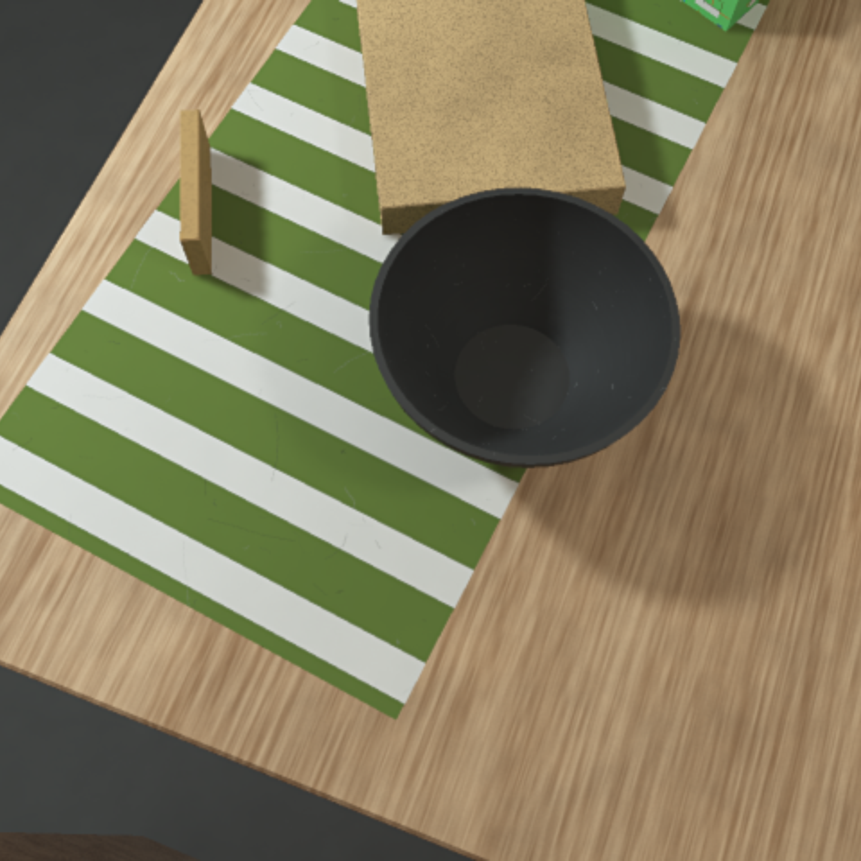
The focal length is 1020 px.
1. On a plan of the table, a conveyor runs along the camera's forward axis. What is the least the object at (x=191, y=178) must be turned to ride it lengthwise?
7 degrees
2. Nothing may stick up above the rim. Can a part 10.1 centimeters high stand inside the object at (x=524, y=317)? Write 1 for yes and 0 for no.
0
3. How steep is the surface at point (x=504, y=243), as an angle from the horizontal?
60 degrees
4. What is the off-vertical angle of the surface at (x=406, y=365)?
32 degrees
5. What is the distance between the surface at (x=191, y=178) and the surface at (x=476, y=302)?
16.8 centimeters
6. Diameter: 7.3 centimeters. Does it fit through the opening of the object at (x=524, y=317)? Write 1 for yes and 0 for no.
1
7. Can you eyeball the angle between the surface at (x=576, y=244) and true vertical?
27 degrees
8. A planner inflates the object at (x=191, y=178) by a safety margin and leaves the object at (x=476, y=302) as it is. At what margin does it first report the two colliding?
10.9 centimeters
